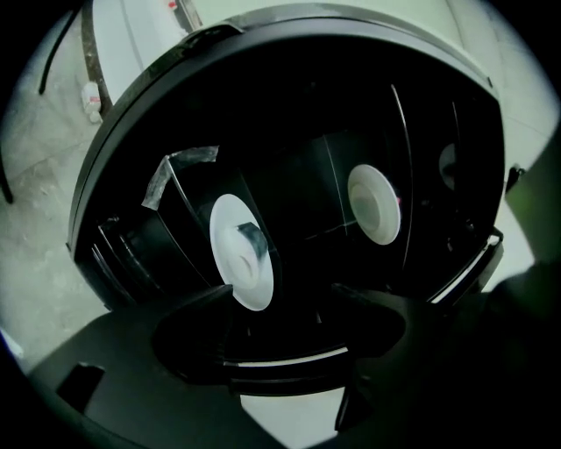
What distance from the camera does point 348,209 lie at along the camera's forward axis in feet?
1.093

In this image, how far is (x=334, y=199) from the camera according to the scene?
32.7 centimetres

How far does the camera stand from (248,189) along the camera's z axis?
0.317 metres

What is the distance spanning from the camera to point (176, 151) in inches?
3.43

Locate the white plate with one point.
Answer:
(242, 251)

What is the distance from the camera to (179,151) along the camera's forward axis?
0.089 meters

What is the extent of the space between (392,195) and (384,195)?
1.3 cm

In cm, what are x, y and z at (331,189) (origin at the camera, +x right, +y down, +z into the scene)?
(12.4, -8.4, 31.6)

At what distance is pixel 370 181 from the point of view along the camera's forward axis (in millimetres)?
183

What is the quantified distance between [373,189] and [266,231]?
0.916 ft

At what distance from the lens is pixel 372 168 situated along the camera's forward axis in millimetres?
173

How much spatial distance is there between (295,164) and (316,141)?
0.230 ft

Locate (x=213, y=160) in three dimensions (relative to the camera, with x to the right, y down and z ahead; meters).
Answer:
(-0.077, -0.070, 0.131)

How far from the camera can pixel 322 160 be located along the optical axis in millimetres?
282
